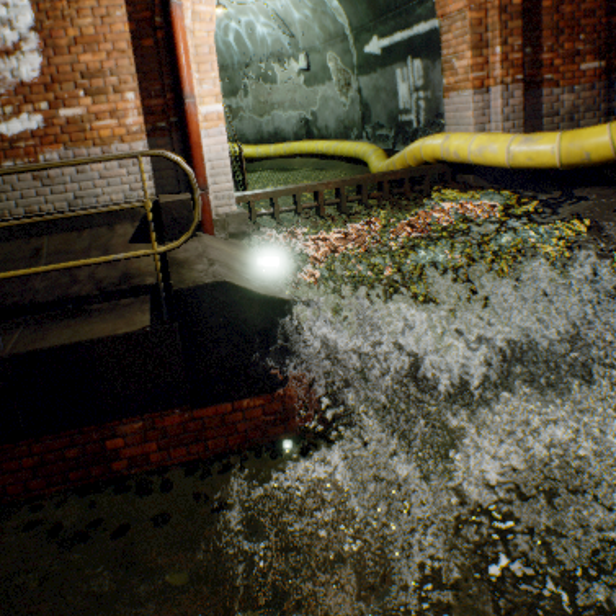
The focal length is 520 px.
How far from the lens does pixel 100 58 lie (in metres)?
5.13

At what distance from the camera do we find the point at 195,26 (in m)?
5.32

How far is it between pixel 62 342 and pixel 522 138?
5.15 metres

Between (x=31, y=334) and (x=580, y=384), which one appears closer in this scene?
(x=31, y=334)

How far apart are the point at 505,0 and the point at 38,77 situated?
557 cm

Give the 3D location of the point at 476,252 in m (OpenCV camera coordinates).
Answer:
(1.81, -0.66, 5.92)

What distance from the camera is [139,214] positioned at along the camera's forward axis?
572cm

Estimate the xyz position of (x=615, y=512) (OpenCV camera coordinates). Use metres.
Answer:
(3.04, 1.97, 6.06)

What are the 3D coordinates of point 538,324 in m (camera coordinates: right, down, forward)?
(2.14, 0.09, 5.30)

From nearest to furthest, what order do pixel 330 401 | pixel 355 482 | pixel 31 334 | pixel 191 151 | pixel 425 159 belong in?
1. pixel 31 334
2. pixel 330 401
3. pixel 355 482
4. pixel 191 151
5. pixel 425 159

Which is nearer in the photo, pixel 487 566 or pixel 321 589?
pixel 321 589

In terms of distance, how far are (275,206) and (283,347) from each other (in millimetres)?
2765

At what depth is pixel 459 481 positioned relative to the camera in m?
5.62

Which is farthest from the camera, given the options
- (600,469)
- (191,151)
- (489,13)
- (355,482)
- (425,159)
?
(425,159)

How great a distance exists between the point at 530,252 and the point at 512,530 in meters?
2.88

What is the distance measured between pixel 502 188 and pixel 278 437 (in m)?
4.39

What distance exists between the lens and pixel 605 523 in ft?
19.9

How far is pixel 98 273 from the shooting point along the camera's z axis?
4.97 meters

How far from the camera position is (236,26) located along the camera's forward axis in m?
13.1

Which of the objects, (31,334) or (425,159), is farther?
(425,159)

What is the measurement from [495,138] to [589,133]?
949 mm

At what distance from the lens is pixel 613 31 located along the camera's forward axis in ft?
22.4

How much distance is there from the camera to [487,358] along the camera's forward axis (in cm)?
526
